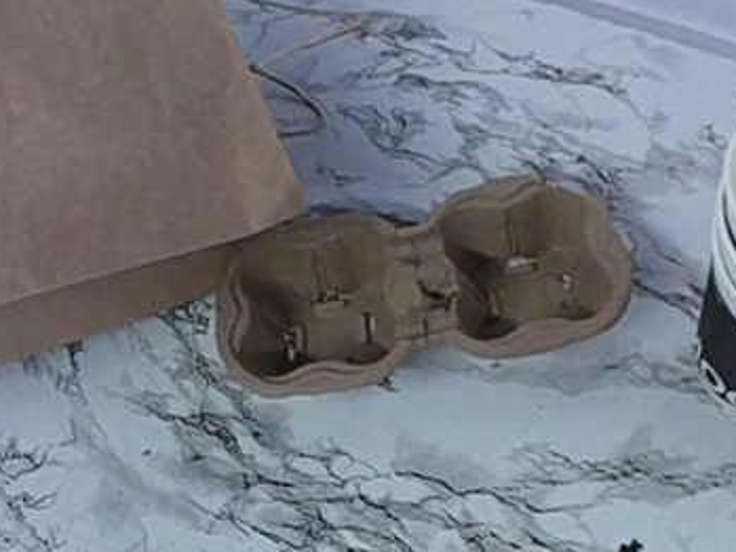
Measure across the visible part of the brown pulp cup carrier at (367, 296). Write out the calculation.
Real size ≈ 21.1 cm
Endpoints: (219, 326), (622, 245)
Size in the image = √((622 − 219)² + (326 − 245)²) = 411 px
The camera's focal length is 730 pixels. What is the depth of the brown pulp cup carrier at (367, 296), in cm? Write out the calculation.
Distance from the camera = focal length × real size ÷ size in the image = 730 × 21.1 ÷ 411 = 37.5 cm
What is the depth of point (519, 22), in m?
0.51
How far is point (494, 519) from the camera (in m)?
0.32
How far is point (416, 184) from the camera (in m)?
0.45
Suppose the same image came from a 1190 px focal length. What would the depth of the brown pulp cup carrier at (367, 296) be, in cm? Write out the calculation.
Distance from the camera = focal length × real size ÷ size in the image = 1190 × 21.1 ÷ 411 = 61.1 cm
